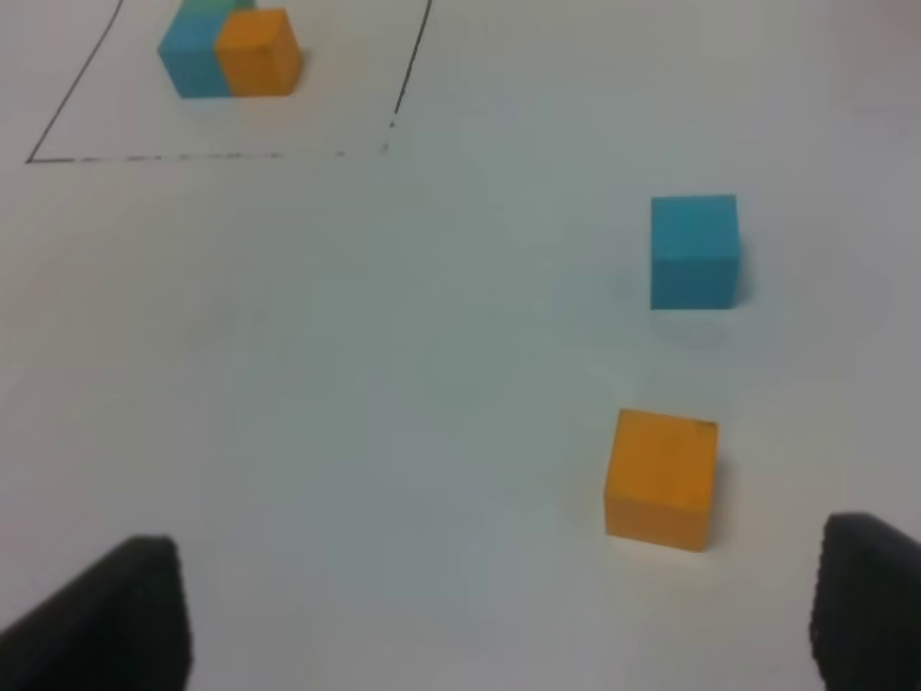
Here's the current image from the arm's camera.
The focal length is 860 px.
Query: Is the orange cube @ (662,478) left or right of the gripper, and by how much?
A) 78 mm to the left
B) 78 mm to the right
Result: B
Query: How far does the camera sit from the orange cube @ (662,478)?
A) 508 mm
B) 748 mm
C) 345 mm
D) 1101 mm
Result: C
